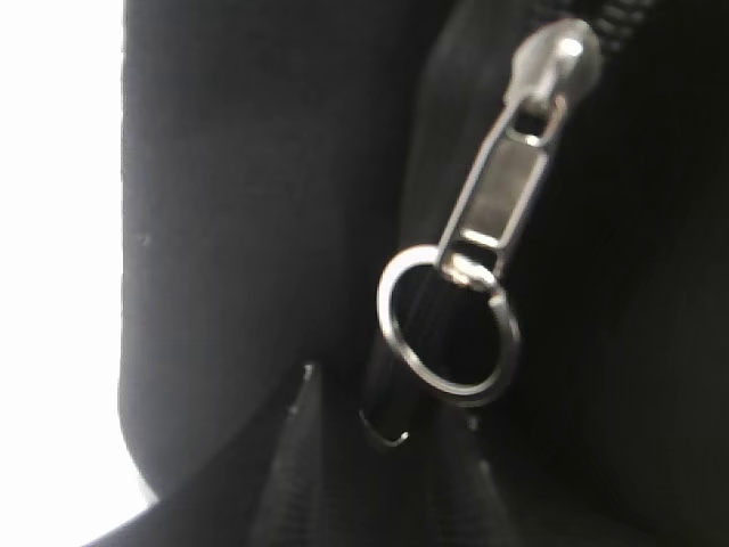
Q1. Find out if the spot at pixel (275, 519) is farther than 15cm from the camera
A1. No

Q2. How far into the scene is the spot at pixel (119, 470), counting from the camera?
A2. 14.2cm

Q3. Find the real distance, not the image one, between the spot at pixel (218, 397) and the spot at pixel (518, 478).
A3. 7.8cm

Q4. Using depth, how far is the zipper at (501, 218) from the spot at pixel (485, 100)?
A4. 2.1cm

